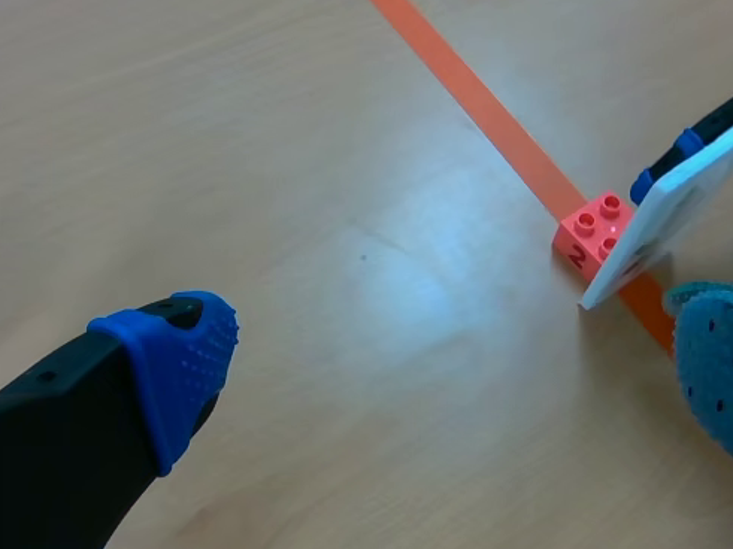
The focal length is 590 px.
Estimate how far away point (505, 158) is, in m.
0.293
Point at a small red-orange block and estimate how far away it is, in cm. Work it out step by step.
Position in the image: (585, 237)
Endpoints: (569, 262), (614, 194)
Span in the image = √((614 - 569)² + (262 - 194)²) = 82 px
Actual span ≈ 3.5 cm
Depth = focal length × actual span / span in the image = 590 × 3.5 / 82 = 25.2 cm
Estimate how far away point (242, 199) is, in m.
0.287
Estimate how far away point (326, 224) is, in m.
0.280
